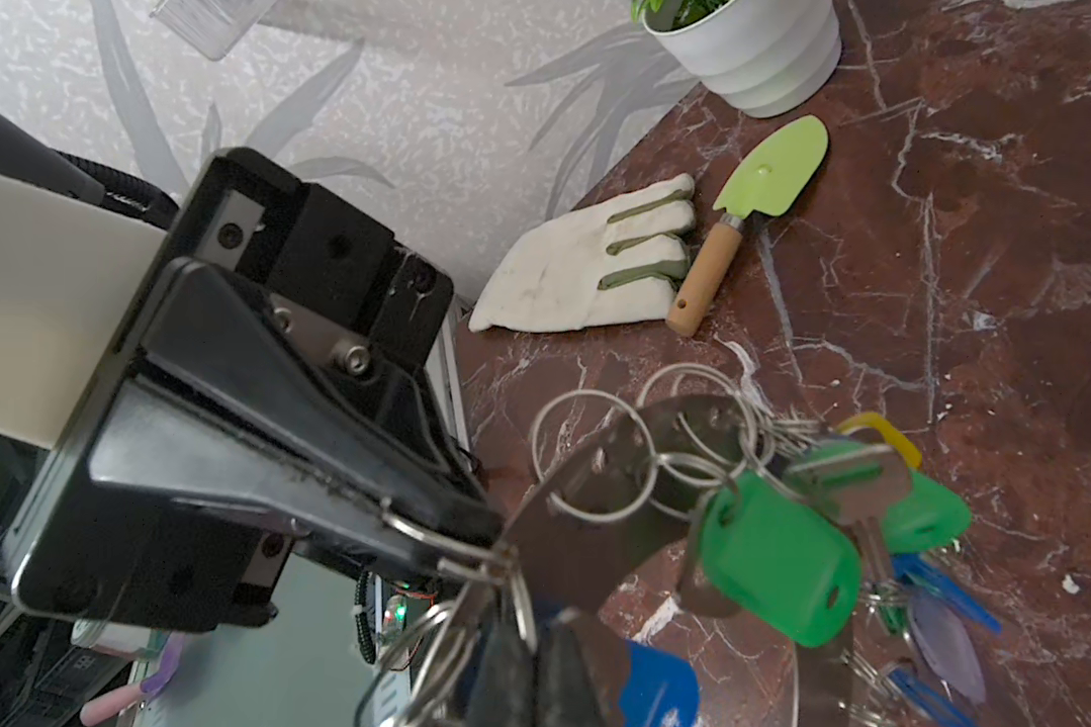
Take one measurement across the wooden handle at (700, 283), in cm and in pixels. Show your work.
Actual span ≈ 8.8 cm
Opposite edges: (677, 332), (733, 219)
Span in the image = √((733 - 677)² + (332 - 219)²) = 126 px
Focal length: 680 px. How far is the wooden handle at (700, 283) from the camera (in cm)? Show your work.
Depth = focal length · actual span / span in the image = 680 · 8.8 / 126 = 47.5 cm
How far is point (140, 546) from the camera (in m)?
0.14
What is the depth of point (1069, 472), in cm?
29.6
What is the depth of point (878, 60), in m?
0.51
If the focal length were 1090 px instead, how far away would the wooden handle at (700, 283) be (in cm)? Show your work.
Depth = focal length · actual span / span in the image = 1090 · 8.8 / 126 = 76.1 cm
